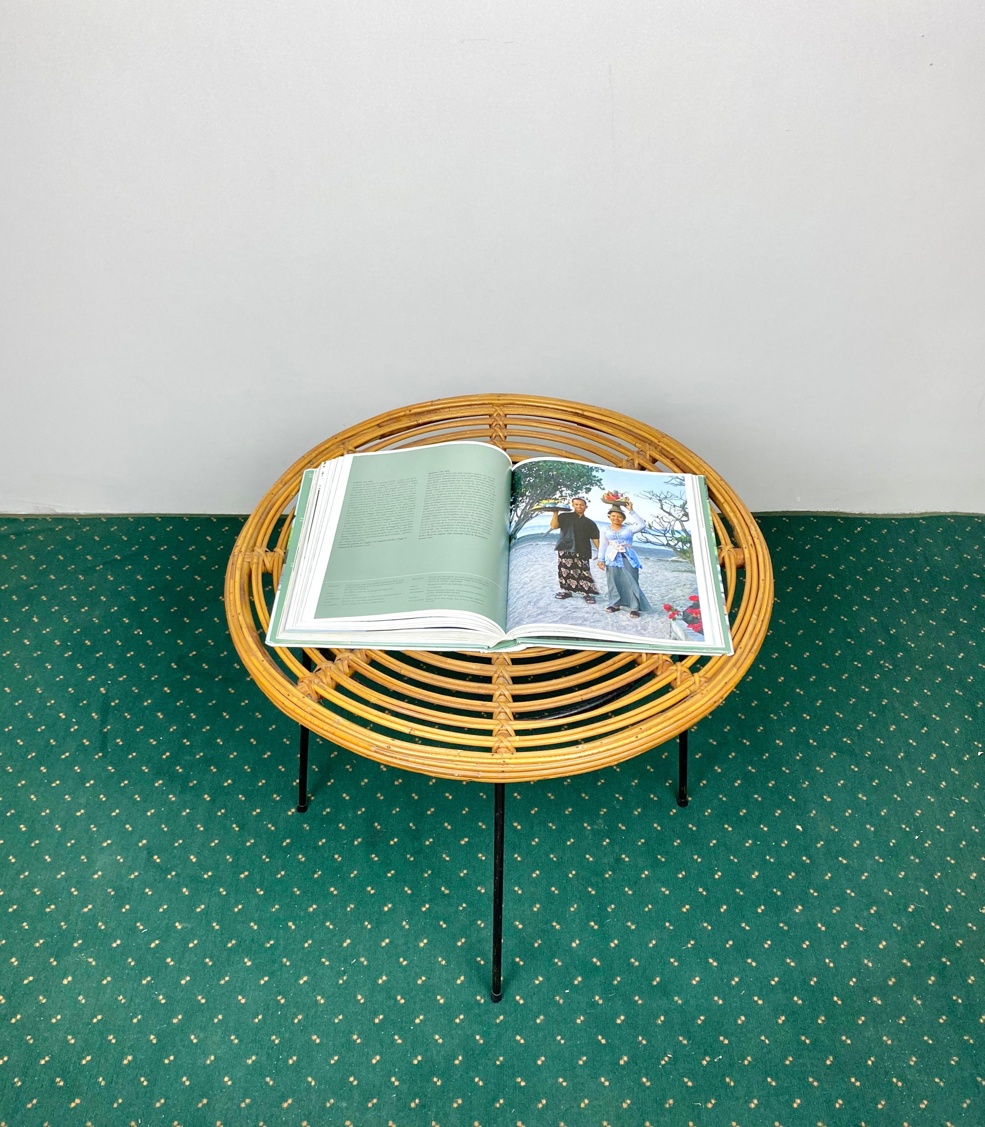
[request] Please tell me whether the spot at column 631, row 334 or the book page at column 613, row 558 is farther from the camera.
a: the spot at column 631, row 334 b: the book page at column 613, row 558
[reply] a
[request] The green book page at column 421, row 533: more than 110 cm from the lens or not?
a: Yes b: No
[reply] a
[request] If I drew a straight line from the open book at column 497, row 557 to the book page at column 613, row 558, how long would it be?
a: 14 cm b: 8 cm
[reply] a
[request] Let me know the depth of the open book.
a: 296 cm b: 152 cm c: 78 cm d: 577 cm
[reply] b
